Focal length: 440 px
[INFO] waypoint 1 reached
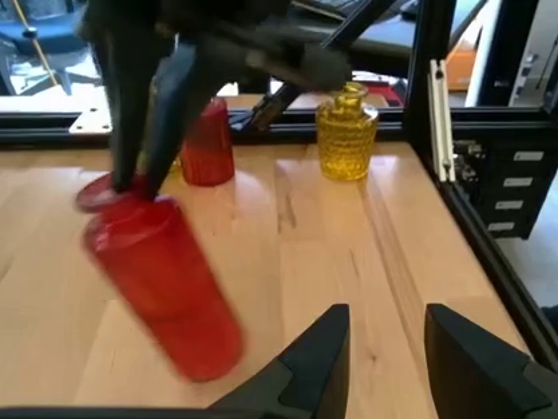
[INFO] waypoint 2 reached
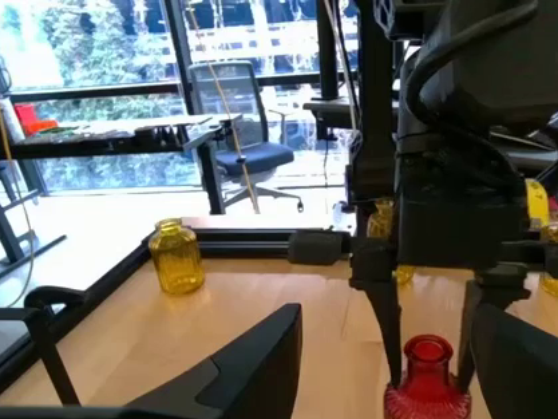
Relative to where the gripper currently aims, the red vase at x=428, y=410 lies 42 mm right and 134 mm down.
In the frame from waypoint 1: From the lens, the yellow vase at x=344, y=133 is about 486 mm away.
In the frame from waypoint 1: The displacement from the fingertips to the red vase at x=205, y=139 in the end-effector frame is 161 mm left, 4 mm up and 376 mm forward.
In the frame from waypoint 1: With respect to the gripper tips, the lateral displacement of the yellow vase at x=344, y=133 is 12 mm left.
